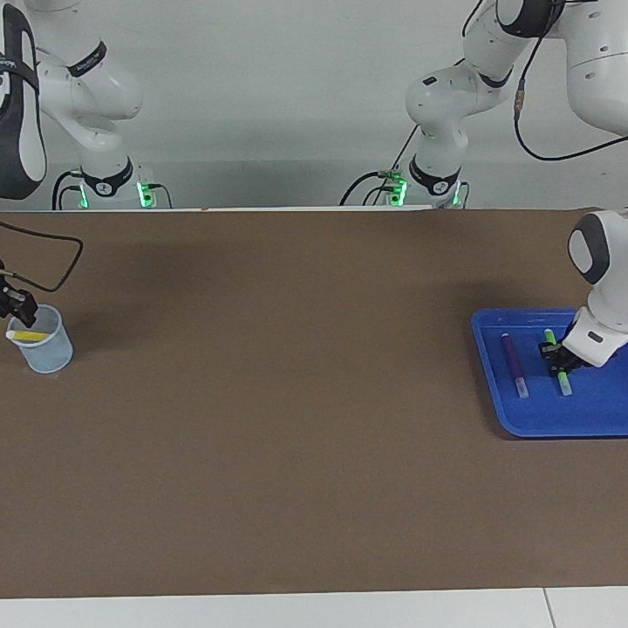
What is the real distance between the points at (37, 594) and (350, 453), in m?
0.521
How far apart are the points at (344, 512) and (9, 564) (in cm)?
51.6
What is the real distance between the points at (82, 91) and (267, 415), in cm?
74.6
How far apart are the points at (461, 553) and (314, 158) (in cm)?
143.6
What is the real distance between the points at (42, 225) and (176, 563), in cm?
79.4
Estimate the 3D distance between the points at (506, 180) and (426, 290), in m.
1.163
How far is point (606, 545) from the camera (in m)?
0.829
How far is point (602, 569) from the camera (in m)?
0.810
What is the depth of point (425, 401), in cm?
96.9
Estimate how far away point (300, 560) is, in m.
0.811
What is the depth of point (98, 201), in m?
1.323
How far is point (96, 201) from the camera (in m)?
1.330
